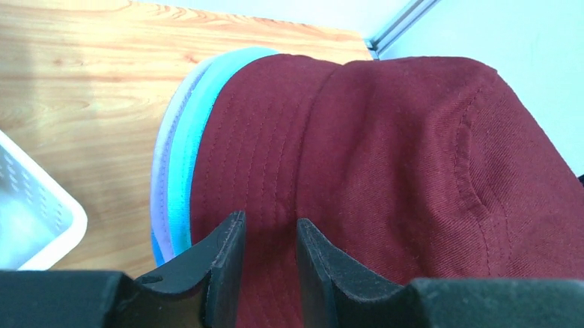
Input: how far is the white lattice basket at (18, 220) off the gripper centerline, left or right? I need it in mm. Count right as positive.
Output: -207
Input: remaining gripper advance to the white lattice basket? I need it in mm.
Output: 58
